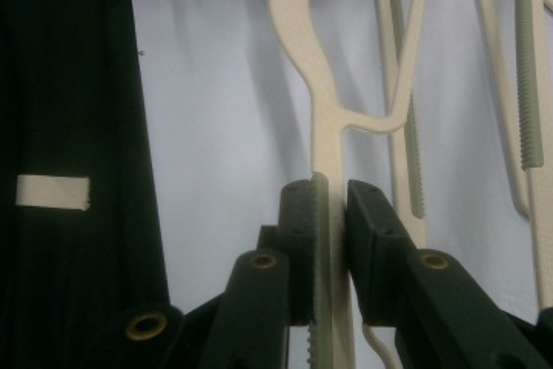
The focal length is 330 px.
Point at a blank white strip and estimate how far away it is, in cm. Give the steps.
Position in the image: (52, 191)
Edges: (18, 190), (88, 193)
Apparent span = √((88 - 18)² + (193 - 190)²) = 70 px
True span ≈ 4.5 cm
Depth = focal length · true span / apparent span = 330 · 4.5 / 70 = 21.2 cm
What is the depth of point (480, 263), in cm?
14.6
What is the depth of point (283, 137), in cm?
16.6
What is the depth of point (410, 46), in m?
0.175
